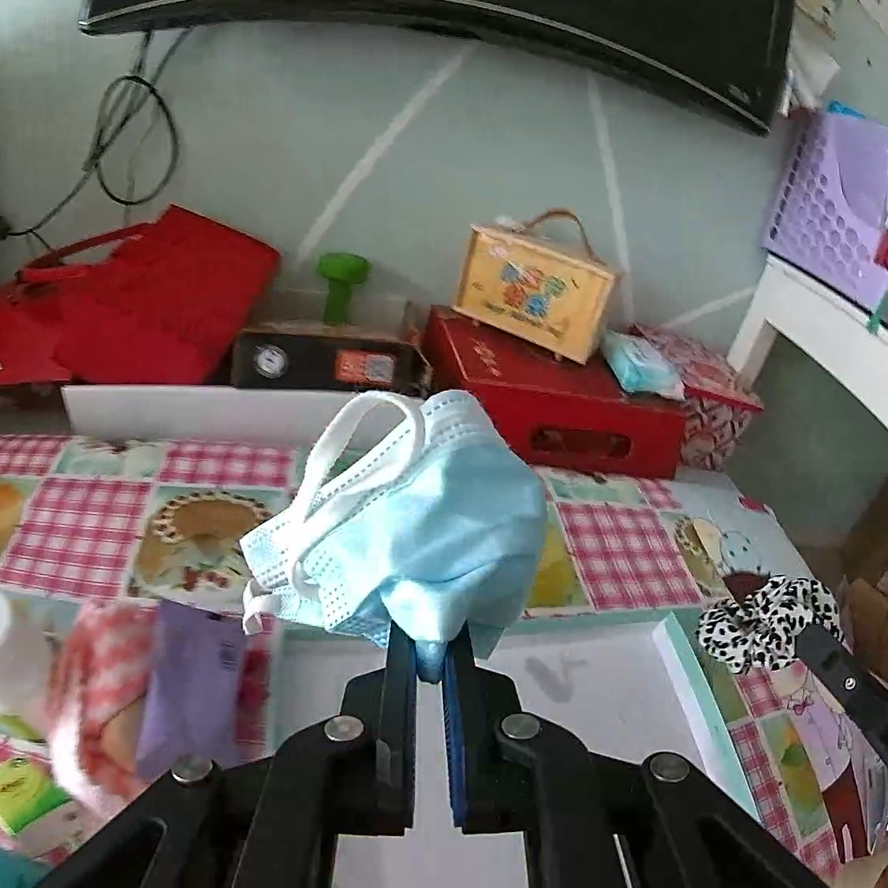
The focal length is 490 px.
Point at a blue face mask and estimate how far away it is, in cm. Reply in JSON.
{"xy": [425, 539], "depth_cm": 11.4}
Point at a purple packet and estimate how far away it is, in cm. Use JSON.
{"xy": [193, 688], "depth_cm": 22.9}
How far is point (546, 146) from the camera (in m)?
0.540
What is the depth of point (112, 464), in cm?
38.4
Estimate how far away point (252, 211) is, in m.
0.580
